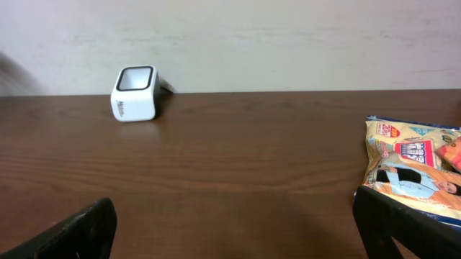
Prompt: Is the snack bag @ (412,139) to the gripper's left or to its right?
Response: Hmm, right.

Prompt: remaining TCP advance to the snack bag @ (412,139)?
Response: About 9.5 inches.

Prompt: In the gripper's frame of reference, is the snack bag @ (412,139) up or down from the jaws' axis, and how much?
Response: Go 3.5 inches down.

